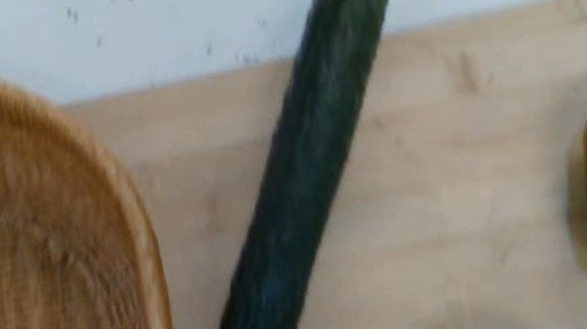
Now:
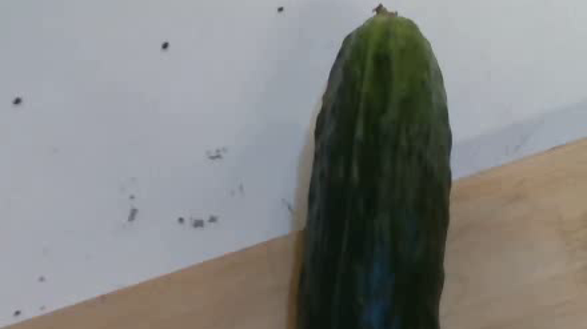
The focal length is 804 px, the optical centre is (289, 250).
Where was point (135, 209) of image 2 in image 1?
[205, 45]
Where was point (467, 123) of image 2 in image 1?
[406, 12]
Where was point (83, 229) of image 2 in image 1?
[174, 54]
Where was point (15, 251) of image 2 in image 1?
[133, 62]
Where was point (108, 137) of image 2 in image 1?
[196, 6]
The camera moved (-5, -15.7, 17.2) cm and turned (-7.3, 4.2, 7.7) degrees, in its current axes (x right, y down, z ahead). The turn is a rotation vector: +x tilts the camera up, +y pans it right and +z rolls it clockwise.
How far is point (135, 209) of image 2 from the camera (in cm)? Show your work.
In image 1: (205, 45)
Lens distortion: small
Without the rotation = (205, 45) rotated by (7.3, -4.2, -7.7) degrees = (105, -53)
Disparity in y = -53 − 209 = -262 px
Pixels from centre = -53 − 250 = -303 px
Depth = (focal length × move down − pixels from centre × move ahead) ÷ disparity = (804 × (-15.7) − (-303) × 17.2) ÷ (-262) = (-12622.8 − (-5211.6)) ÷ (-262) = -7411.2 ÷ (-262) = 28.3 cm
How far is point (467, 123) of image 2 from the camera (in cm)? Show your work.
In image 1: (406, 12)
Lens distortion: small
Without the rotation = (406, 12) rotated by (7.3, -4.2, -7.7) degrees = (309, -113)
Disparity in y = -113 − 123 = -236 px
Pixels from centre = -113 − 250 = -363 px
Depth = (focal length × move down − pixels from centre × move ahead) ÷ disparity = (804 × (-15.7) − (-363) × 17.2) ÷ (-236) = (-12622.8 − (-6243.6)) ÷ (-236) = -6379.2 ÷ (-236) = 27.0 cm
